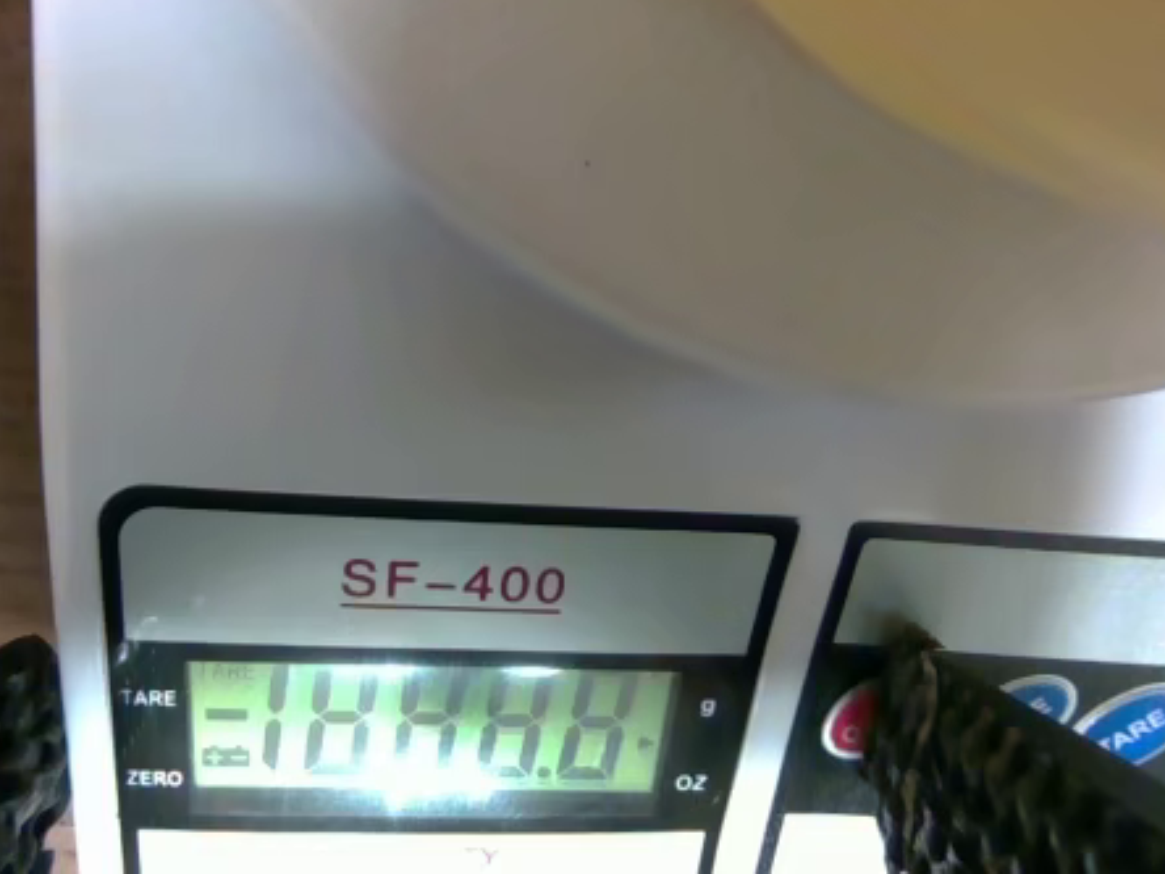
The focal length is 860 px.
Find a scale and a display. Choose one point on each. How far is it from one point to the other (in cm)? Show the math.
Scale: at (484, 562), depth ≈ 8.4 cm
Display: at (418, 730), depth ≈ 9.1 cm
Gap in the image plane ≈ 2.0 cm
Depth gap = 9.1 - 8.4 = 0.7 cm
Distance = sqrt(gap in the image plane^2 + depth gap^2) = sqrt(2.0^2 + 0.7^2) = 2.1 cm
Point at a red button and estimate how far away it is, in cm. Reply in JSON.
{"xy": [851, 717], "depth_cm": 9.5}
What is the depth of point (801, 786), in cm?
9.8
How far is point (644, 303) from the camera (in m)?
0.070
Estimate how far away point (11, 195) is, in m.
0.093
